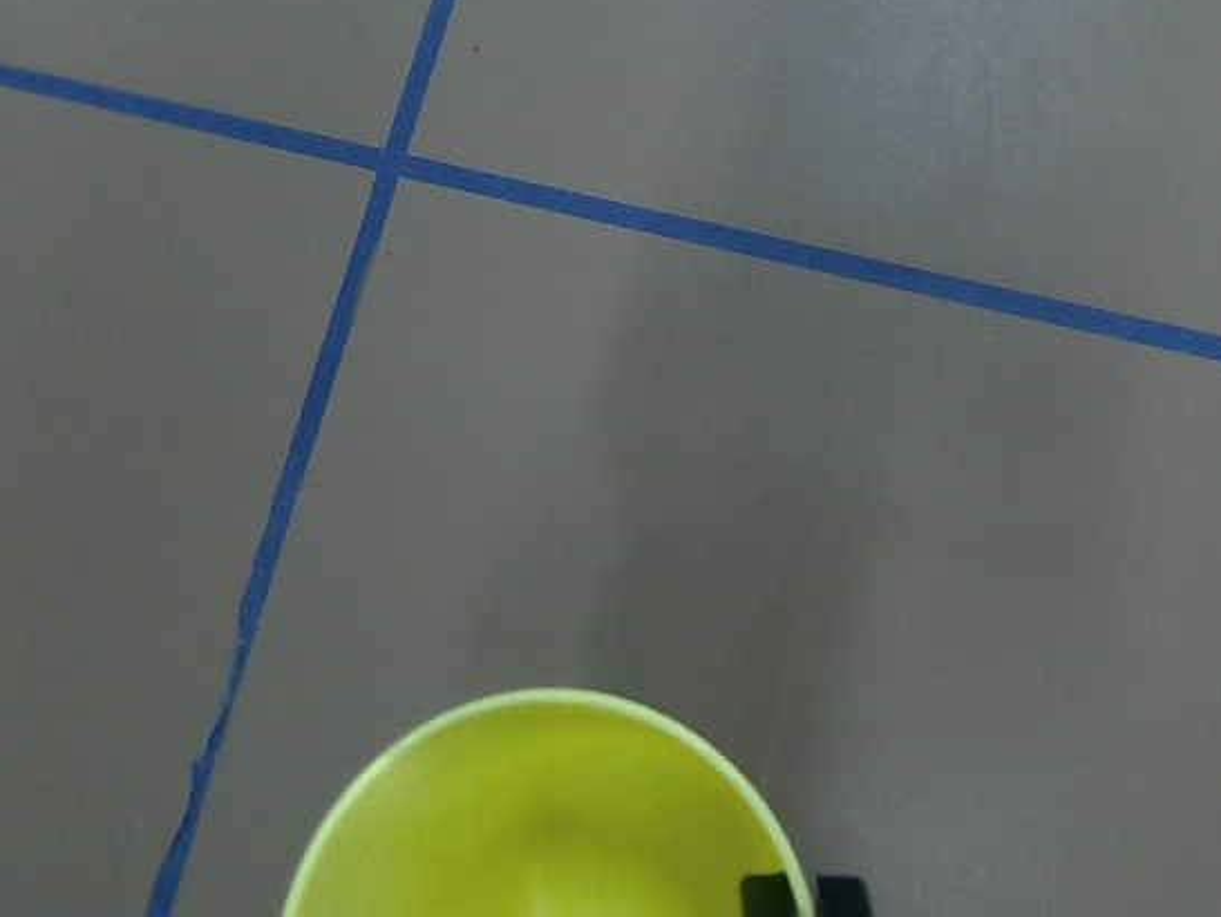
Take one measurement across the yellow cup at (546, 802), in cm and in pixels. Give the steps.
Actual size ≈ 7.2 cm
Opposite edges: (338, 802), (763, 802)
Size in pixels = 763 - 338 = 425 px
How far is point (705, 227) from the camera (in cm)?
40.3
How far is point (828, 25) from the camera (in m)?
0.413
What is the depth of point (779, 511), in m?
0.374
